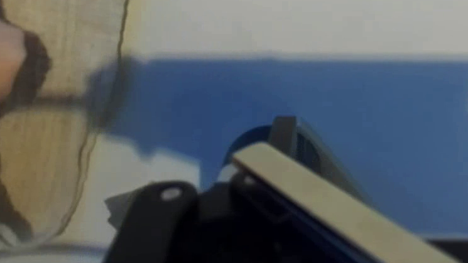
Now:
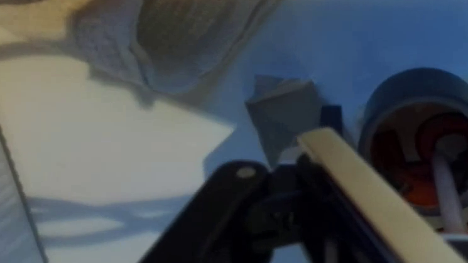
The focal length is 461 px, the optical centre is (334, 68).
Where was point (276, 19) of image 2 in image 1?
[101, 153]
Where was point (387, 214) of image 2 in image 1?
on the gripper
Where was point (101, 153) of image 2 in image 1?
out of view
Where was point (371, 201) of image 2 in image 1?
on the gripper
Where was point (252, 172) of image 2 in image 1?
on the gripper
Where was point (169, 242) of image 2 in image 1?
on the gripper
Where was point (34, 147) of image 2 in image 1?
out of view
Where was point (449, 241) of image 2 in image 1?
on the gripper
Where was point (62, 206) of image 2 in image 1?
out of view
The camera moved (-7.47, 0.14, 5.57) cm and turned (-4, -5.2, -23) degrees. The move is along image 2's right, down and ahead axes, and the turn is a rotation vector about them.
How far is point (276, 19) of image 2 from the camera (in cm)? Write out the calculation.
Same point in image 1: (101, 153)
Lens distortion: small
Corrected for the turn = (101, 153) rotated by (4, 5.2, 23) degrees = (144, 33)
Shift in x = 144 - 276 = -132 px
Pixels from centre = 144 - 334 = -190 px
Depth = (focal length * move right - pixels from centre * move ahead) / shift = (461 * (-7.47) - (-190) * 5.57) / (-132) = (-3443.67 - (-1058.3)) / (-132) = -2385.37 / (-132) = 18.1 cm
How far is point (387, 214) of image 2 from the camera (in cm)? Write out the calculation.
Same point in image 1: it moves with the camera, so can't triangulate
Depth by eye ≈ 9.0 cm
